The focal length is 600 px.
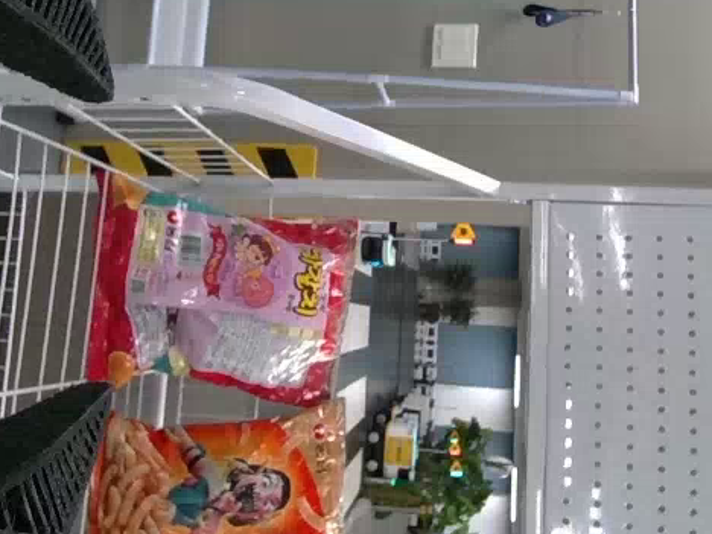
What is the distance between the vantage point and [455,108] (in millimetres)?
1563

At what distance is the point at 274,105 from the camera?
13.62 inches

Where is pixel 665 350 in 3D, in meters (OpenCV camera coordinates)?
(0.265, 0.071, 0.516)

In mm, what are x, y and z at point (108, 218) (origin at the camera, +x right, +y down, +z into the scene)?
(-195, -39, 467)

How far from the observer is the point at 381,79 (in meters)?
1.315

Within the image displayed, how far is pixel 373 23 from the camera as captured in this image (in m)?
1.635

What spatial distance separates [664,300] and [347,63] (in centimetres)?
129.9

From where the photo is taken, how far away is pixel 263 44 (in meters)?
1.686

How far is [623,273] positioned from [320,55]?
1321 millimetres

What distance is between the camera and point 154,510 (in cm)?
47.6

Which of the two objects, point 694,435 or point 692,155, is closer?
point 694,435

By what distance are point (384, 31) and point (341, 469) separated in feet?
4.504

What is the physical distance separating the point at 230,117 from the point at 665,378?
4.676 feet

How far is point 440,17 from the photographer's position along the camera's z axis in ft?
5.259

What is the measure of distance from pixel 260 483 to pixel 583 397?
282mm

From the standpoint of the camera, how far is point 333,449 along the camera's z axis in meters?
0.536

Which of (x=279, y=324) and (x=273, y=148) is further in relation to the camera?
(x=273, y=148)

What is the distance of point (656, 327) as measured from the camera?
0.519m

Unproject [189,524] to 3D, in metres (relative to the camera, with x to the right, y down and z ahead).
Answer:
(-0.134, 0.207, 0.485)

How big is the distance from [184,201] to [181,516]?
0.833 ft
